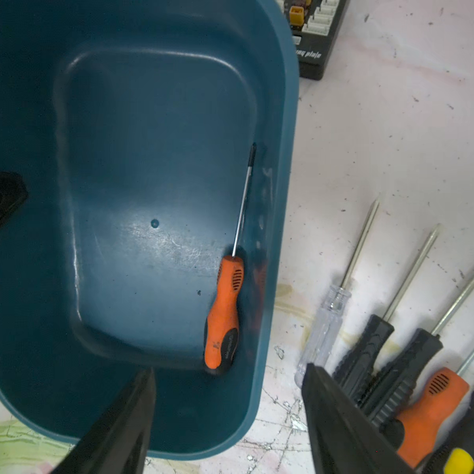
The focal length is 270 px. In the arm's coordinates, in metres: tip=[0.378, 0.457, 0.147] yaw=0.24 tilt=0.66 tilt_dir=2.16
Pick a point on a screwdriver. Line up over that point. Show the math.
Screwdriver: pixel (226, 307)
Where the gripper would land: (250, 350)
Error right in the image ≈ -0.025 m
Error up in the image ≈ 0.016 m
Image right, in the arm's axes = (cos(yaw), sin(yaw)) = (cos(0.24), sin(0.24)) = (0.971, 0.238)
Image up, in the arm's axes = (-sin(yaw), cos(yaw)) = (-0.238, 0.971)
Move = error right * image right + error up * image up = -0.025 * (0.971, 0.238) + 0.016 * (-0.238, 0.971) = (-0.028, 0.010) m
Target = tip + move = (0.378, 0.457) + (-0.028, 0.010) = (0.350, 0.467) m
Length of the move = sqrt((-0.028)^2 + 0.010^2) = 0.030 m
Already lined up (within 0.02 m)? 0.030 >= 0.02, so no
